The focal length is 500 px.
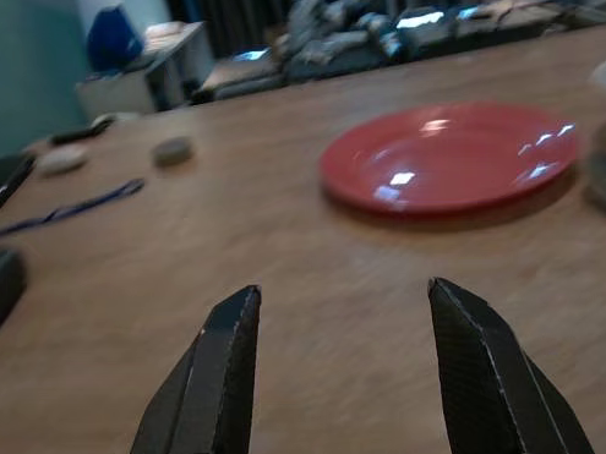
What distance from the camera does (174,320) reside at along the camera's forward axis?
0.309 m

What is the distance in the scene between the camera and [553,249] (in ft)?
0.975

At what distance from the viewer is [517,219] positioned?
332 millimetres

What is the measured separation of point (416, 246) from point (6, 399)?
0.254 m

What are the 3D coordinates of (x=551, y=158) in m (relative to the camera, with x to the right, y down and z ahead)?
(0.189, -0.052, 0.387)

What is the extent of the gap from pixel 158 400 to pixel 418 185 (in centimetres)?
35.0

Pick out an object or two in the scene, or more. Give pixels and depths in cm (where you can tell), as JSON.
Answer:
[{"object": "worktop", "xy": [278, 300], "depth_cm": 30.5}, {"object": "red plate", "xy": [448, 159]}]

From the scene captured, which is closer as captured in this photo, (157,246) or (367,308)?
(367,308)

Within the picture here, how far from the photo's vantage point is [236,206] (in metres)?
0.441

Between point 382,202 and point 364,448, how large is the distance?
19.9cm

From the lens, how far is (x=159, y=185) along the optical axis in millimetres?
523

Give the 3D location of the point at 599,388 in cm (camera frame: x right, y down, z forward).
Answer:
(12.2, 6.7, 20.6)

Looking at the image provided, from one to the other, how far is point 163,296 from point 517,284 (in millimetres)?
218

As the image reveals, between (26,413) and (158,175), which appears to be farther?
(158,175)

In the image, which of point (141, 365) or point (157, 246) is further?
point (157, 246)

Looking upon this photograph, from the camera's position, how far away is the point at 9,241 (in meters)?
0.473

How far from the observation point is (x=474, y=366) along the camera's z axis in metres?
0.082

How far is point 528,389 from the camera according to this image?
7.3 centimetres
